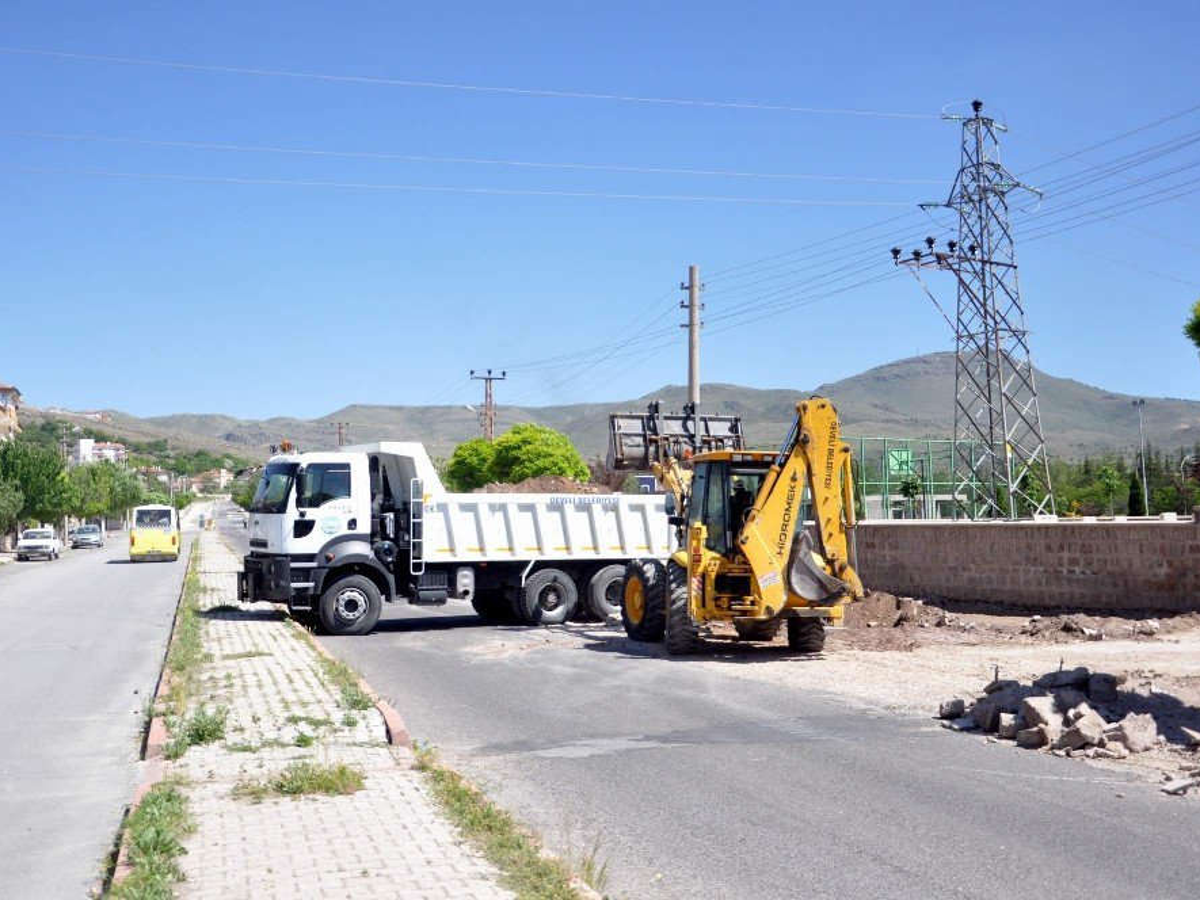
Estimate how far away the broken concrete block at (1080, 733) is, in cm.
973.8
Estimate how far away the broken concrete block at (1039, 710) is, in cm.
1016.4
